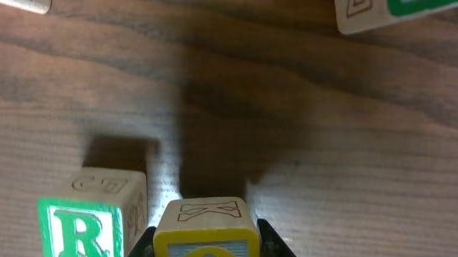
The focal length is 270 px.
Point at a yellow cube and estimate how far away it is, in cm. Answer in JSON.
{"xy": [206, 237], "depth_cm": 7.7}
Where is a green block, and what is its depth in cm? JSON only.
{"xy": [80, 224], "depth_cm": 9.1}
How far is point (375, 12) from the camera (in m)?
0.070
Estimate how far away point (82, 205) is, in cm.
9.0
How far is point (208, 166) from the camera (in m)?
0.113
